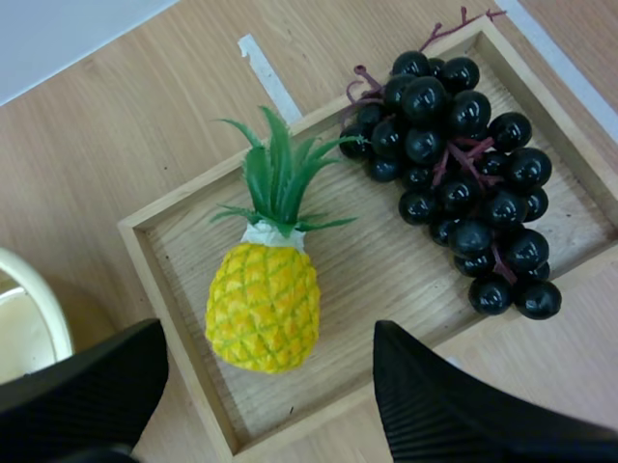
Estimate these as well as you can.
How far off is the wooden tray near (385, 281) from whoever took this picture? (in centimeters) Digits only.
22.1
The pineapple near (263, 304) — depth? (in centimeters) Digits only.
16.8
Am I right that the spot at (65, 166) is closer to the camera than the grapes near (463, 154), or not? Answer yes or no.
no
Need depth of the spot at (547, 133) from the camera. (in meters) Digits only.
0.220
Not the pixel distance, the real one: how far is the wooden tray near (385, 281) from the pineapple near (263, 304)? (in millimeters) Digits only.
85
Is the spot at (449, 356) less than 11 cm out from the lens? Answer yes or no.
no
